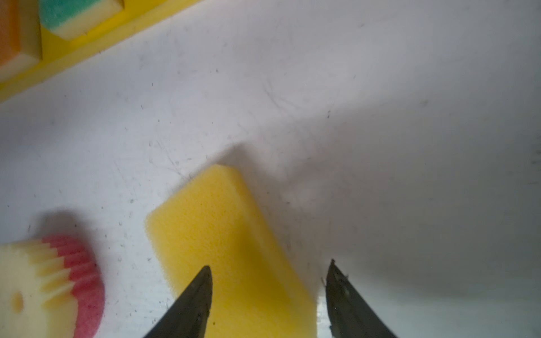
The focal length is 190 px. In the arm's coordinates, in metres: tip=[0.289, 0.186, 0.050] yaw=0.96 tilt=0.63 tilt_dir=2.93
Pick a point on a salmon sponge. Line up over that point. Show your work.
Salmon sponge: pixel (51, 285)
Going straight down, the gripper lands at: (282, 250)
Error right in the image ≈ -0.167 m
Error up in the image ≈ -0.027 m
Image right, in the arm's axes = (cos(yaw), sin(yaw)) = (cos(0.96), sin(0.96)) = (0.574, 0.819)
Image up, in the arm's axes = (-sin(yaw), cos(yaw)) = (-0.819, 0.574)
Move = error right × image right + error up × image up = -0.167 × (0.574, 0.819) + (-0.027) × (-0.819, 0.574) = (-0.074, -0.152) m
New position = tip + move = (0.289, 0.186) + (-0.074, -0.152) = (0.215, 0.034) m
Length of the move = √((-0.074)² + (-0.152)²) = 0.169 m
Lined up before the move (within 0.02 m)? 0.169 ≥ 0.02, so no
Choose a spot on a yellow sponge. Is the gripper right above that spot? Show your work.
Yellow sponge: pixel (207, 227)
Going straight down, the gripper lands at: (282, 250)
Error right in the image ≈ -0.042 m
Error up in the image ≈ 0.018 m
Image right, in the arm's axes = (cos(yaw), sin(yaw)) = (cos(0.96), sin(0.96)) = (0.574, 0.819)
Image up, in the arm's axes = (-sin(yaw), cos(yaw)) = (-0.819, 0.574)
Move = error right × image right + error up × image up = -0.042 × (0.574, 0.819) + 0.018 × (-0.819, 0.574) = (-0.039, -0.024) m
New position = tip + move = (0.289, 0.186) + (-0.039, -0.024) = (0.250, 0.162) m
Length of the move = √((-0.039)² + (-0.024)²) = 0.046 m
Lined up (within 0.02 m)? 0.046 ≥ 0.02, so no
